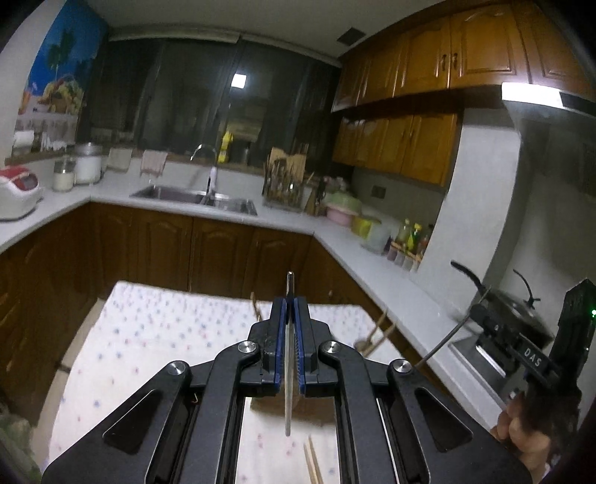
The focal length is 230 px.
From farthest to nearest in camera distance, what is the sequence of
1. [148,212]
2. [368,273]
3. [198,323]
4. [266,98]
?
[266,98] → [148,212] → [368,273] → [198,323]

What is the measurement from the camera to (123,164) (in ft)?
4.598

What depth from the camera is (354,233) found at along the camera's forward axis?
1574 mm

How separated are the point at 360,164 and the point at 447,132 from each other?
0.727 meters

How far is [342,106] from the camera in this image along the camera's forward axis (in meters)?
1.523

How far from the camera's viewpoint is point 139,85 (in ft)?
4.364

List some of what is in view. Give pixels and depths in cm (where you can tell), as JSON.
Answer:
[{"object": "thin metal utensil", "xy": [289, 372]}, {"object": "dotted white cloth", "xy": [168, 335], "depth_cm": 43.3}, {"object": "pan", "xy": [514, 309]}, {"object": "utensil rack", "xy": [285, 186], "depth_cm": 161.4}, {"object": "rice cooker", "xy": [17, 190]}, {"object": "sink", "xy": [194, 196], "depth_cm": 152.1}]

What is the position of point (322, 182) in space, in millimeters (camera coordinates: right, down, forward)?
(261, -460, 1664)

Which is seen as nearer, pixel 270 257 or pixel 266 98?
pixel 270 257

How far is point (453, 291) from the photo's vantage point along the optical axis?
0.741 m

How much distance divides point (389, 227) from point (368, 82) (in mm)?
1031

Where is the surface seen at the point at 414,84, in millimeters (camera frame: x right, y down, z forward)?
(633, -799, 807)

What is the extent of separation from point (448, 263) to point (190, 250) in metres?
1.325

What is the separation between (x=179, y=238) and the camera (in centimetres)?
122.1

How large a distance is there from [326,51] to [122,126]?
6.292ft

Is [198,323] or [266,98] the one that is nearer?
[198,323]

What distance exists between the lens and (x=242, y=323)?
0.550 m

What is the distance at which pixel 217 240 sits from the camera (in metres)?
1.282
